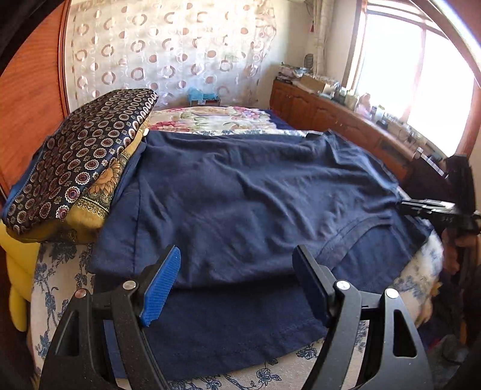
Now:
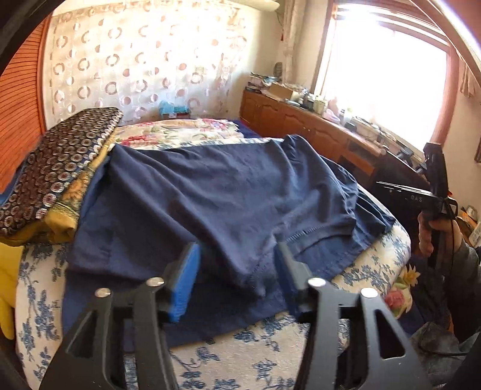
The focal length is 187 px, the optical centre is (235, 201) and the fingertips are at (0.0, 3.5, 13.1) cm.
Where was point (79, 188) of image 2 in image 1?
[110, 179]
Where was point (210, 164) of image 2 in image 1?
[251, 156]
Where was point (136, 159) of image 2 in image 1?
[175, 147]
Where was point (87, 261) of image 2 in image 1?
[111, 263]
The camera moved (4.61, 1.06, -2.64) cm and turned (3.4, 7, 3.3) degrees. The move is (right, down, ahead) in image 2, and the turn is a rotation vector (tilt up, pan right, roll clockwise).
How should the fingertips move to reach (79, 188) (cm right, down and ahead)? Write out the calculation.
Same point in image 1: (110, 179)
Lens distortion: too large to triangulate
Estimated depth ≈ 17.4 cm
Right of the camera ≈ -19.9 cm
Down from the camera ≈ -1.7 cm
Offset = (right, down, depth) − fingertips = (-19.9, -1.7, 17.4) − (0.0, 3.5, 13.1) = (-19.9, -5.2, 4.3) cm
Between the fingers? no
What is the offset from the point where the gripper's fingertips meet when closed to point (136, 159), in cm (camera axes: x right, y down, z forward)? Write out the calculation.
Same point in image 1: (175, 147)
Lens distortion: too large to triangulate
Estimated depth ≈ 27.8 cm
Right of the camera ≈ -16.9 cm
Down from the camera ≈ -7.2 cm
Offset = (right, down, depth) − fingertips = (-16.9, -7.2, 27.8) − (0.0, 3.5, 13.1) = (-16.9, -10.7, 14.7) cm
Between the fingers? no
